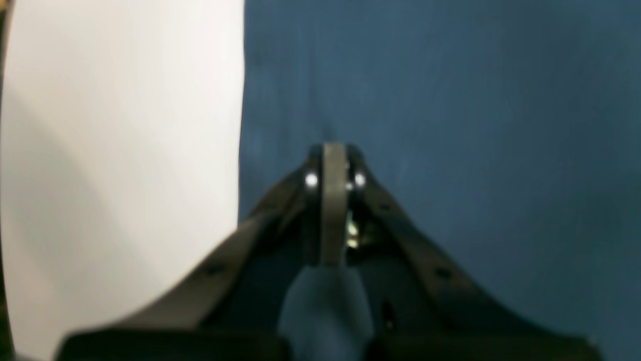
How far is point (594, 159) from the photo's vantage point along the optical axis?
0.553 feet

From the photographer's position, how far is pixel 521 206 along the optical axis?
0.173 metres

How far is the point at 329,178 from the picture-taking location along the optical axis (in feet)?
0.321

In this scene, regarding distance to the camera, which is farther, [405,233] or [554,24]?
[554,24]

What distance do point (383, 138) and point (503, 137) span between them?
7.4 cm

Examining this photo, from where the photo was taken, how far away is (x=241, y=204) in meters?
0.191

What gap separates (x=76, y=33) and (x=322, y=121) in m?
0.183

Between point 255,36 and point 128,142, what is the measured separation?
4.44 inches

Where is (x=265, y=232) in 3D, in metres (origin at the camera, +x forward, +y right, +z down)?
(0.076, -0.014, 0.014)

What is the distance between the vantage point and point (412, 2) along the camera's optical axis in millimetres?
180

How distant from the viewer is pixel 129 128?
0.199 m

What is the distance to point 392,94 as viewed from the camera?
0.182 meters

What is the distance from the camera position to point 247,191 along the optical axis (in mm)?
191

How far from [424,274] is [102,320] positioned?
0.237m

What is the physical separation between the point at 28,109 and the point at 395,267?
27.3cm

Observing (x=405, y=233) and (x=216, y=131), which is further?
(x=216, y=131)

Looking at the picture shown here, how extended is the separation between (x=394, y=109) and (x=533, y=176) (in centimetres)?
9.5

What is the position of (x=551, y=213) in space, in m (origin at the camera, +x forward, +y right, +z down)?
(0.171, 0.142, 0.020)

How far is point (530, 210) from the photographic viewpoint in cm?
17.3

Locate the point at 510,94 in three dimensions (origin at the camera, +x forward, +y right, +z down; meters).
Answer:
(0.174, 0.118, -0.053)
